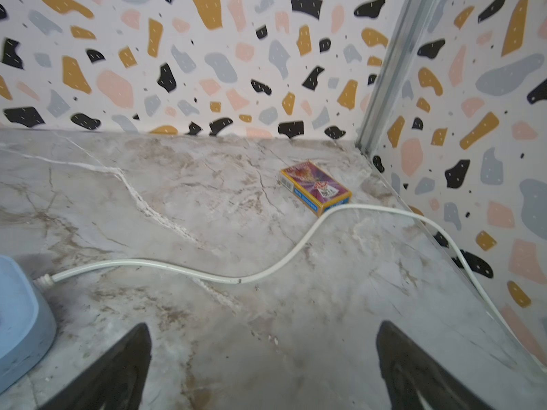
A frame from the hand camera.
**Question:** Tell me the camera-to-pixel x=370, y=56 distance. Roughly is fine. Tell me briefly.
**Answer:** Pixel x=370, y=56 sits about 43 centimetres away.

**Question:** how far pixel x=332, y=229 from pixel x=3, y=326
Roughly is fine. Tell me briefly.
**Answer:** That's roughly 29 centimetres.

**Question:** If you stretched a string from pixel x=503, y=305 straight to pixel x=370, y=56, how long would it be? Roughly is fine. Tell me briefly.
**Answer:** Roughly 41 centimetres in a straight line.

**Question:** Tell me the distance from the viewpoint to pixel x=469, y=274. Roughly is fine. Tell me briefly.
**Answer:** I'd estimate 29 centimetres.

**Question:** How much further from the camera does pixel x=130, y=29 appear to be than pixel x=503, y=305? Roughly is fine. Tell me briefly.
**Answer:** by 8 centimetres

